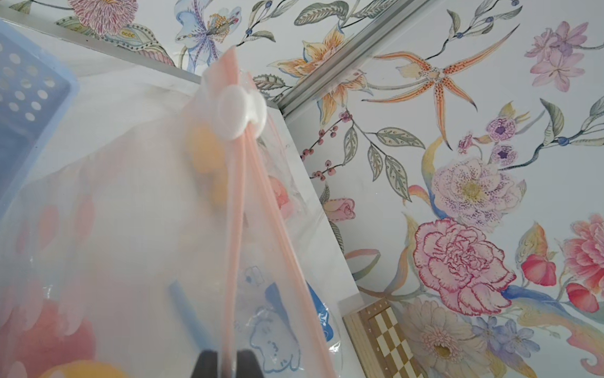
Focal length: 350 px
### Checking: how far is pixel x=238, y=206 from my camera right now? Give it in centimeters. No need to be exact. Answer in JSON.
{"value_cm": 12}

### Work out how far pixel x=323, y=145 is from the camera's viewpoint. Give it in centimeters. No need to be exact. Answer in JSON.
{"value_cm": 81}

### Guess how far pixel x=360, y=22 is from the lens. Give it in centimeters. No need to be exact. Answer in JSON.
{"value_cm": 72}

### the depth at pixel x=564, y=231? Give it in centimeters. No need to be exact. Answer in JSON.
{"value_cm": 61}

